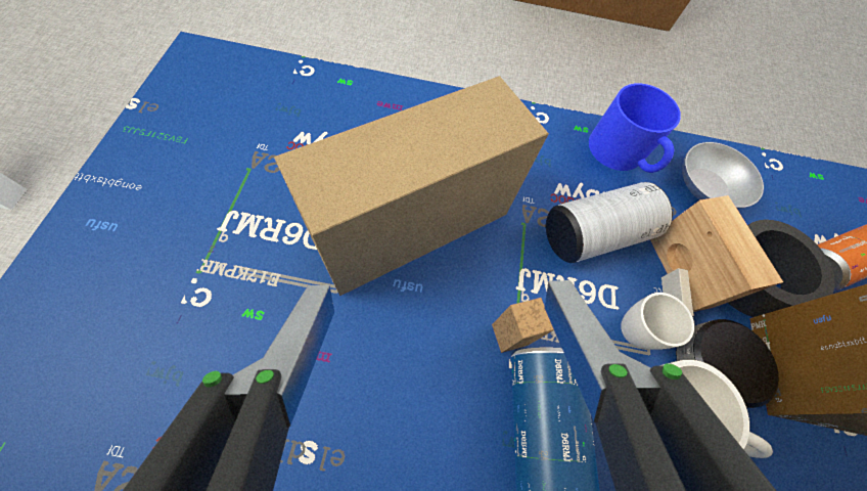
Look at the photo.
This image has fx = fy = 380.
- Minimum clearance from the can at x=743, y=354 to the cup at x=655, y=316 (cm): 1.5
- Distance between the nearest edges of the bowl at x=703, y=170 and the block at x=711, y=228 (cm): 4.9
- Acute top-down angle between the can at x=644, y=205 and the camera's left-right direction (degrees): 19
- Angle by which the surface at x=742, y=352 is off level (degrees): 0
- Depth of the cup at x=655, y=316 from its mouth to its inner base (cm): 4.8
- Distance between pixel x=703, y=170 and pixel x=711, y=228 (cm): 18.4
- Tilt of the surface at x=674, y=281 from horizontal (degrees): 90
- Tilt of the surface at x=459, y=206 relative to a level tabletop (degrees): 90
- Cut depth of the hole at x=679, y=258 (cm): 1.1
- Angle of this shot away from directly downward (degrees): 26
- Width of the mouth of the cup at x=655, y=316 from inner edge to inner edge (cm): 4.8
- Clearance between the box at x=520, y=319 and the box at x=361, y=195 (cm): 10.4
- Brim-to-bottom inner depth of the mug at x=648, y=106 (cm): 7.3
